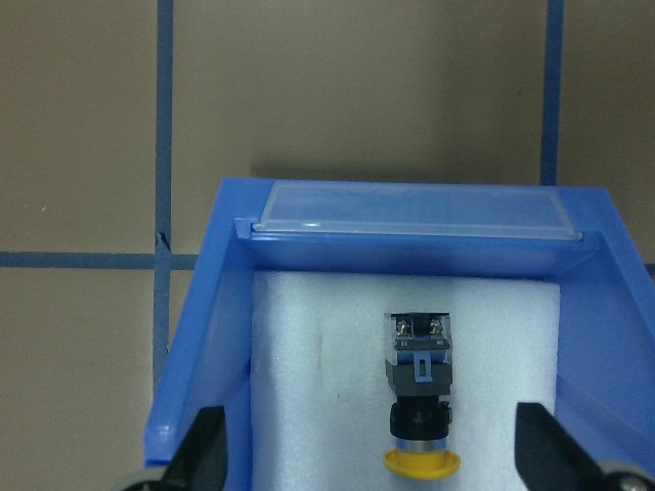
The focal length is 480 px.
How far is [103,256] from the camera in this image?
1.096ft

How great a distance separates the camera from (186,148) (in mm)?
328

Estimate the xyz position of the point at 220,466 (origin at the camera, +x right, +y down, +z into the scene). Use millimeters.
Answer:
(-33, 63, 136)

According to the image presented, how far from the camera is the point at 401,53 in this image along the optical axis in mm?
319

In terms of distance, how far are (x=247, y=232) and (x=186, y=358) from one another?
0.078m

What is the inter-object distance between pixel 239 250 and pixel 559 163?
22.0 cm

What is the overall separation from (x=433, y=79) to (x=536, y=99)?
70 millimetres

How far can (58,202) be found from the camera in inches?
13.12

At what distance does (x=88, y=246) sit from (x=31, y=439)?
0.486 ft

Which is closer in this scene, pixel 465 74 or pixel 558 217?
pixel 558 217

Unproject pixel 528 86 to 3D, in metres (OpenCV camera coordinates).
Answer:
(0.129, -0.107, 0.318)

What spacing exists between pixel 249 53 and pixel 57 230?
0.599 feet

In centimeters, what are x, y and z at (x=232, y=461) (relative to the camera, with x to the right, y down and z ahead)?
(-5.8, 12.1, 26.7)

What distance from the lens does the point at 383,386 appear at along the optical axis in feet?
0.959

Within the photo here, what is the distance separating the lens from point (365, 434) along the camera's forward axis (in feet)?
0.965

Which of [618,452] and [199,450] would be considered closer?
[199,450]

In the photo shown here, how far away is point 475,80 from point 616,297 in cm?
16.8

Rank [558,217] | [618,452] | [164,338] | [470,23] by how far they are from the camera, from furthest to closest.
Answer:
[164,338], [470,23], [558,217], [618,452]

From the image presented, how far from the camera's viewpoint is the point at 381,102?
322 mm

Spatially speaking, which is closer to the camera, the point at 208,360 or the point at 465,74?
the point at 208,360

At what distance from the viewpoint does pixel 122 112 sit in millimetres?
327

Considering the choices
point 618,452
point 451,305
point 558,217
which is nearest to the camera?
point 618,452

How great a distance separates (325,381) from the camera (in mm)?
293
